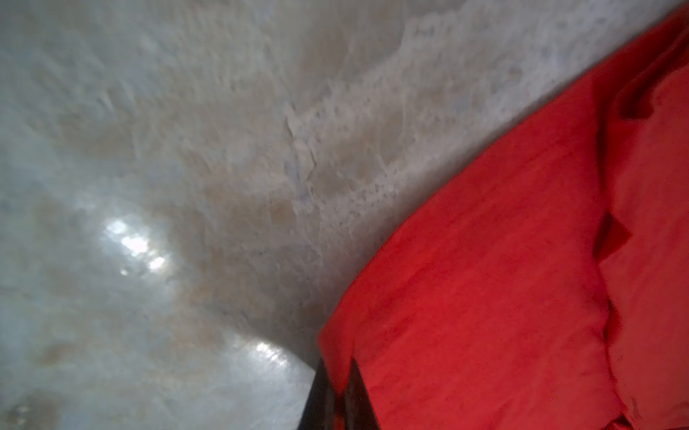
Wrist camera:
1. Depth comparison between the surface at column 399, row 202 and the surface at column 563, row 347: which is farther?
surface at column 563, row 347
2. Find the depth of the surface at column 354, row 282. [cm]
8.1
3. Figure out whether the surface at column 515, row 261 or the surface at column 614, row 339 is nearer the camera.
surface at column 515, row 261
